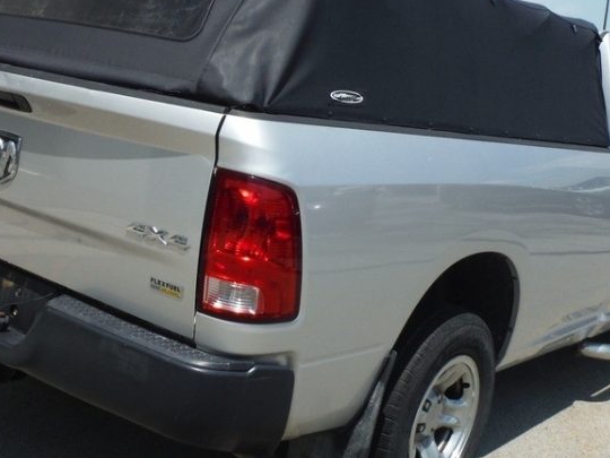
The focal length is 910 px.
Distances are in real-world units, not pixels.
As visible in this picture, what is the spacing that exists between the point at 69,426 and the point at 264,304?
1.73m

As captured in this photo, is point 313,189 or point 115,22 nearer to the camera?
point 313,189

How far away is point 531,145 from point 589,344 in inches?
60.0

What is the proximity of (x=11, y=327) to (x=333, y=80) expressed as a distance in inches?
54.4

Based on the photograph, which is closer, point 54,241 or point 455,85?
point 54,241

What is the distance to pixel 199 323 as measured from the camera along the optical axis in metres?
2.65

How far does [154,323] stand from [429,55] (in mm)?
1463

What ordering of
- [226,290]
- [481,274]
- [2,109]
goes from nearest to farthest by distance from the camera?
[226,290]
[2,109]
[481,274]

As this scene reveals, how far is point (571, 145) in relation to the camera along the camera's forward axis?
4.33 metres

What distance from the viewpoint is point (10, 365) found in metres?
2.96

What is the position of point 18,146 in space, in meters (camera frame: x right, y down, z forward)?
(-0.98, -0.28, 3.03)

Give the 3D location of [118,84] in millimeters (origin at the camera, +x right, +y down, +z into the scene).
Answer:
(-606, -469, 2894)

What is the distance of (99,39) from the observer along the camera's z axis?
310 cm

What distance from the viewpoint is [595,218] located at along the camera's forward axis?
14.4 feet

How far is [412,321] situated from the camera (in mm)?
3385

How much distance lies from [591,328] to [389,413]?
2.05 meters

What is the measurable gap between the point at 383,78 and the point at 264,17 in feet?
1.73

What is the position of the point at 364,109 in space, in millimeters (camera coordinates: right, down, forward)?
(197, -400, 3013)

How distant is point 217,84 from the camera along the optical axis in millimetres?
2690

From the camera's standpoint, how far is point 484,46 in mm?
3767

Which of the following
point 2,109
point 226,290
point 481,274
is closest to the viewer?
point 226,290

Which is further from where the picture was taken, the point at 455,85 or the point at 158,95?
the point at 455,85

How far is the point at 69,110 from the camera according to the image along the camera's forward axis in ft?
9.39
